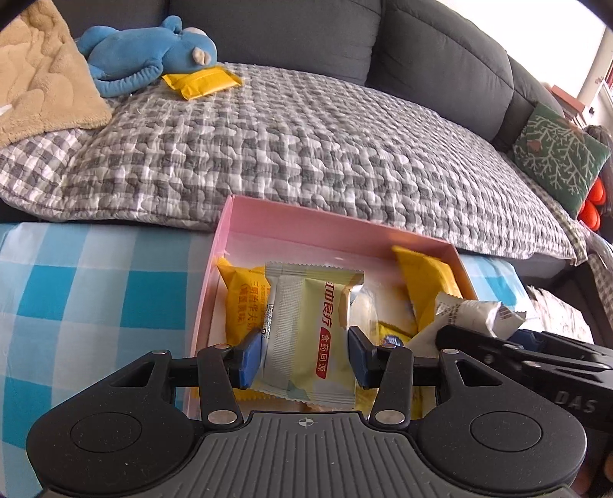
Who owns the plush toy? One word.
Unknown
Am I right that the grey checked quilt at (x=307, y=145) is closer to the camera than the surface at (x=474, y=143), or not?
Yes.
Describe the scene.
A black gripper is over a pink box holding several packets, with a clear packet of pale contents between its jaws. The box sits on a blue-and-white checked cloth in front of a dark sofa with a grey checked cover. A blue plush toy and a yellow packet lie on the sofa, and a green cushion is at the right.
Give me the direct distance from the pink box at (x=333, y=233) to the yellow packet at (x=201, y=82).
About 33.2 cm.
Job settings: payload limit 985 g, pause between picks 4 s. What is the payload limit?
985 g
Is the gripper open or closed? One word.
Open
Compute the depth of the surface at (x=520, y=362) in camera coordinates.
About 10.4 cm.
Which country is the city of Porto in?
Portugal
Is it the pink box at (x=333, y=233) or the surface at (x=194, y=102) that's closer to the camera?
The pink box at (x=333, y=233).
